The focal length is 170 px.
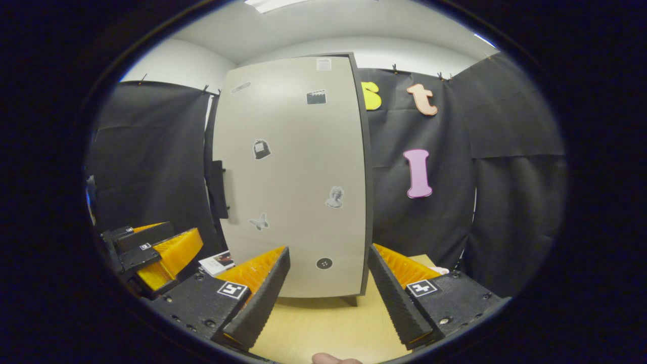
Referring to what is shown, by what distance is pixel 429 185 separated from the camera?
86.8 centimetres

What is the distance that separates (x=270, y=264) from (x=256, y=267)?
1.3 centimetres

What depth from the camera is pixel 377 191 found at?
939mm

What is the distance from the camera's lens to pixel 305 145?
26.2cm

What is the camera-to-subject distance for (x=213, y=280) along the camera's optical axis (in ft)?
0.222

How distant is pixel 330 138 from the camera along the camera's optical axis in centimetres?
26.3

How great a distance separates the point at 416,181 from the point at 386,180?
196mm

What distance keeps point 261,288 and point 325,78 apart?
35.9 centimetres

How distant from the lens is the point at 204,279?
0.066 metres

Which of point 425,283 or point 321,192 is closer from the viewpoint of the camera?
point 425,283

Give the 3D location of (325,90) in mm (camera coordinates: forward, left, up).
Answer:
(252, -1, 200)

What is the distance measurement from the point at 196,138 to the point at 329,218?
1.100 meters

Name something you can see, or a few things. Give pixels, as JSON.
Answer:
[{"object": "booklet", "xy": [218, 261]}, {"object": "handle", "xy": [218, 189]}]

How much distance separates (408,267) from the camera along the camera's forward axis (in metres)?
0.098

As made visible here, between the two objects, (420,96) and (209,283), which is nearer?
(209,283)

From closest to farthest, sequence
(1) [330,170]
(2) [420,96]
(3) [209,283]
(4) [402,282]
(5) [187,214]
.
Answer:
(3) [209,283], (4) [402,282], (1) [330,170], (5) [187,214], (2) [420,96]

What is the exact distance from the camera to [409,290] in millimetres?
67

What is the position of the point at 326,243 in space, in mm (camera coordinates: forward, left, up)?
(277, -3, -118)
